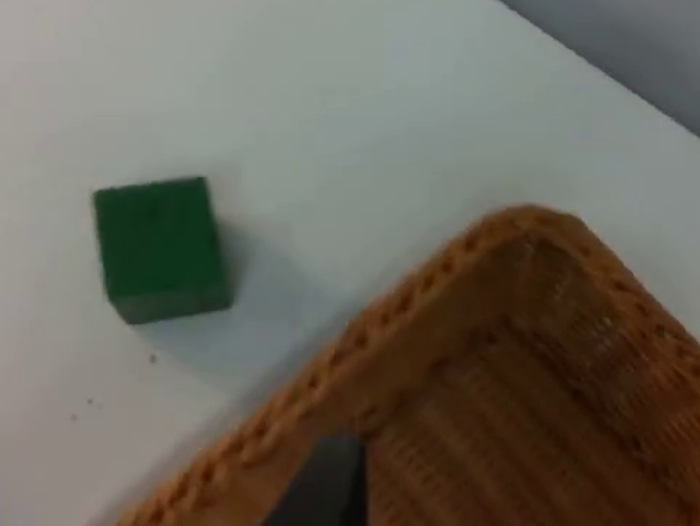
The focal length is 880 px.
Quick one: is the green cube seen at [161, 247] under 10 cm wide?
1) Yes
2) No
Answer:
1
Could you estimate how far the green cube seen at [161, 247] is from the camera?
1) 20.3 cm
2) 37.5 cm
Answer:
2
